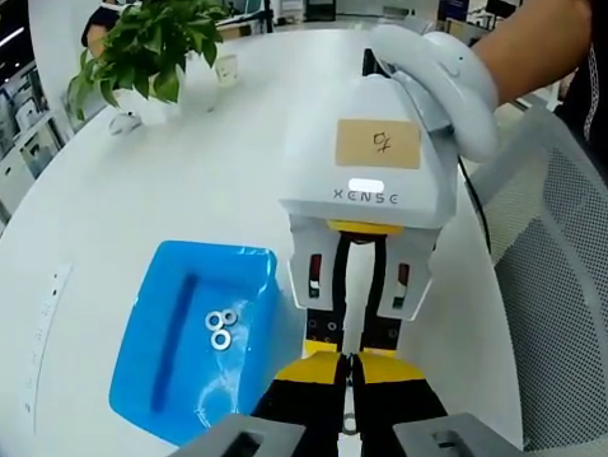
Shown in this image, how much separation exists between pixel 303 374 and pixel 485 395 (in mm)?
190

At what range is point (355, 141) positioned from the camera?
3.06 inches

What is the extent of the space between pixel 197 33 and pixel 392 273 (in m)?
0.551

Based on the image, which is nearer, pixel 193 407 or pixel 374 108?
pixel 374 108

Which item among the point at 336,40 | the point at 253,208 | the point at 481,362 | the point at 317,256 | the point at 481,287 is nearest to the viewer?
the point at 317,256

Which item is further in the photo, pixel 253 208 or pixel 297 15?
pixel 297 15

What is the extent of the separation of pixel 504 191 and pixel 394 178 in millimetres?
315

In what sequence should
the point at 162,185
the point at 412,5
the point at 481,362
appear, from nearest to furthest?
the point at 481,362, the point at 162,185, the point at 412,5

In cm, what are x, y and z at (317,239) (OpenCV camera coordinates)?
(0.7, 0.6, 14.7)

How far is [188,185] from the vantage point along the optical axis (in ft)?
1.232

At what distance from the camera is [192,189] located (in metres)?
0.367

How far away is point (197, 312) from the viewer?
240 mm

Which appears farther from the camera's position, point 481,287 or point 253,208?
point 253,208

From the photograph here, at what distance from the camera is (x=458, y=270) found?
243mm

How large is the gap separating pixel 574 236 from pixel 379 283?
0.788ft

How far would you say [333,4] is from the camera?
4346mm

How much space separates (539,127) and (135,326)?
470 mm

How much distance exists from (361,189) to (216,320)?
20.9 cm

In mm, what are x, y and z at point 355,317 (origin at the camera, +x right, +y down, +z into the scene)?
(44, 79, 226)

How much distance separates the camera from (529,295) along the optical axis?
8.71 inches

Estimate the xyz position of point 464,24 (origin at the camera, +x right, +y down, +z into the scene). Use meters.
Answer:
(2.661, -3.719, 3.121)

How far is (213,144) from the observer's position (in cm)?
44.4

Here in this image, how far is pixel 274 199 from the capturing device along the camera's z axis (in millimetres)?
334
